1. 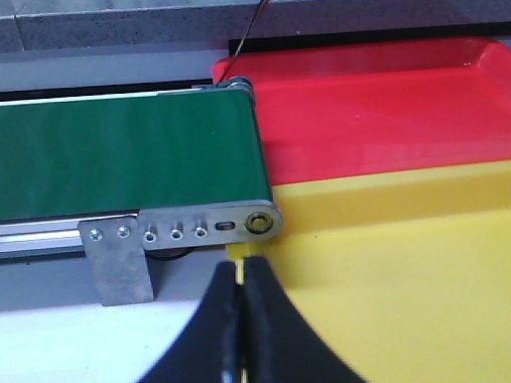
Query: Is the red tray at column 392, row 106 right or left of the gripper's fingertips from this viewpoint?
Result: Right
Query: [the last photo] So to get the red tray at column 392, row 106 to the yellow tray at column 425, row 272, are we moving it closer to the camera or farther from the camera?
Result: Closer
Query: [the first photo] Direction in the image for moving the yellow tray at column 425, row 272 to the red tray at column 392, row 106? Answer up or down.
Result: Up
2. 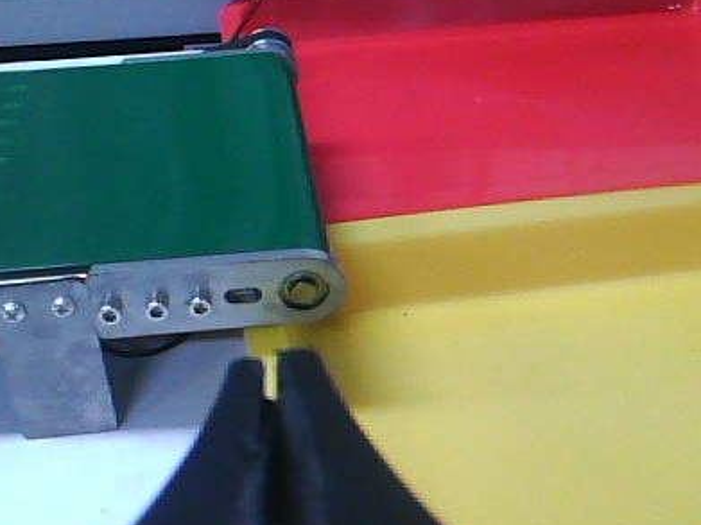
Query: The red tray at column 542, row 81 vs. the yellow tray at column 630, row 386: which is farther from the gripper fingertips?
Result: The red tray
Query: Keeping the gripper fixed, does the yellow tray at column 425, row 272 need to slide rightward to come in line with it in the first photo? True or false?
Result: False
